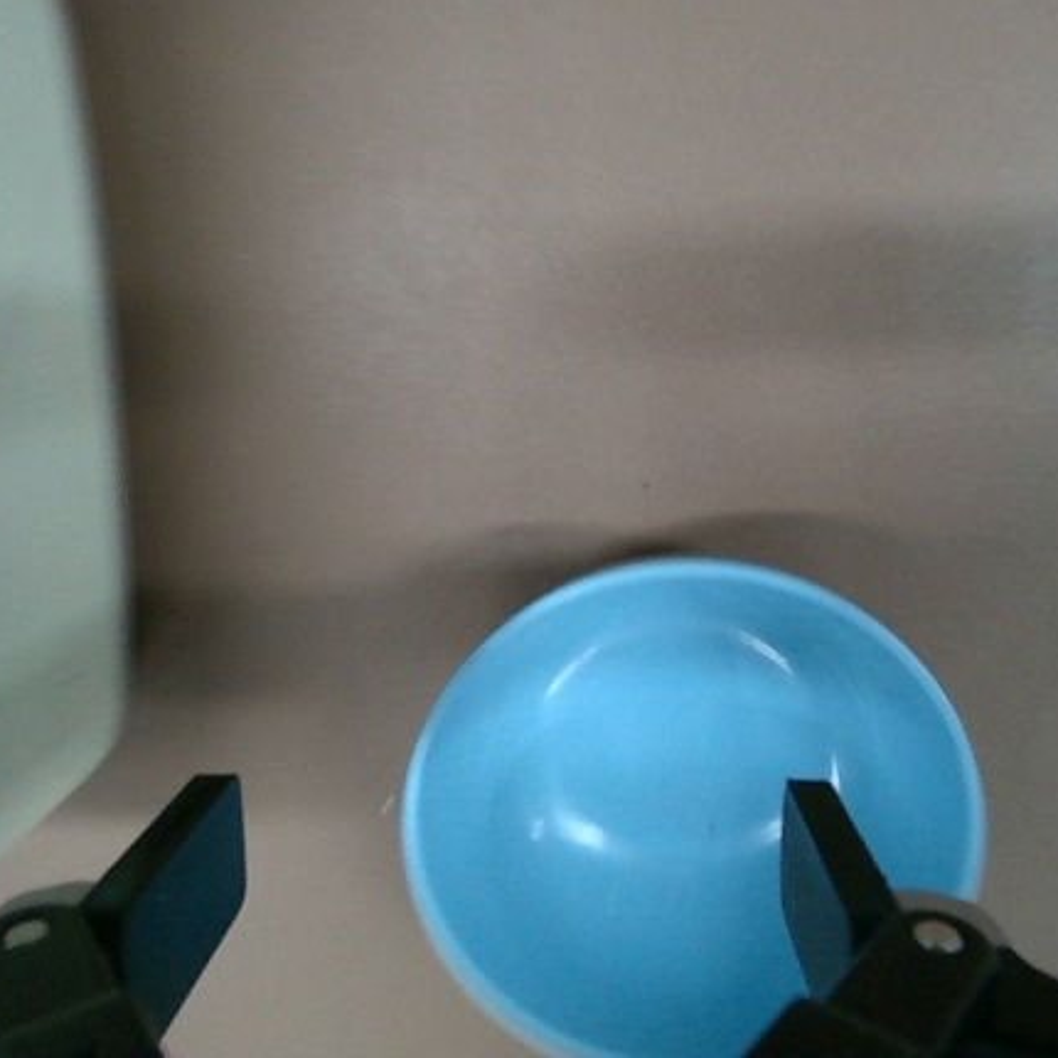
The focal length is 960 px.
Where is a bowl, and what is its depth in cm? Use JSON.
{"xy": [604, 761], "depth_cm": 25.9}
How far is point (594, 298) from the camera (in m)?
0.251
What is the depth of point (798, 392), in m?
0.253
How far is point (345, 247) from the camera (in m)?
0.252
